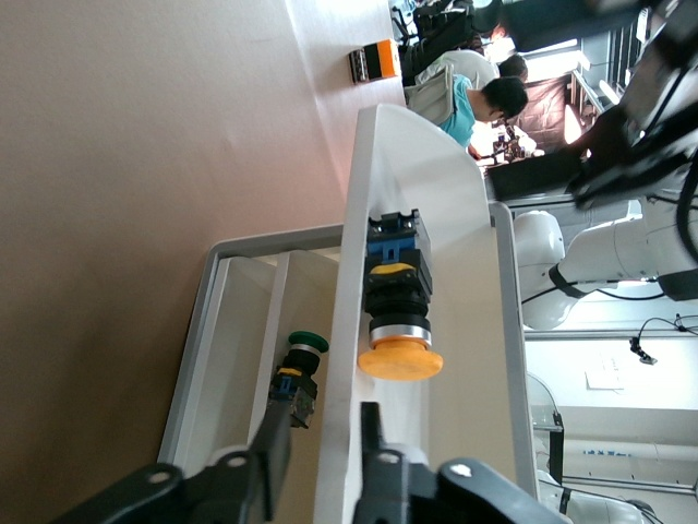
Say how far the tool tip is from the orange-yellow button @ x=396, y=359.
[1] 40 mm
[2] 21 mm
[1] 40 mm
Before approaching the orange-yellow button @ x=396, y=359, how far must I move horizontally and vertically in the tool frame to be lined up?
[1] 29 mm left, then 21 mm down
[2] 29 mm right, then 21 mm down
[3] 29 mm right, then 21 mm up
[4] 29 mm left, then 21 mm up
[3] 29 mm right, then 21 mm up
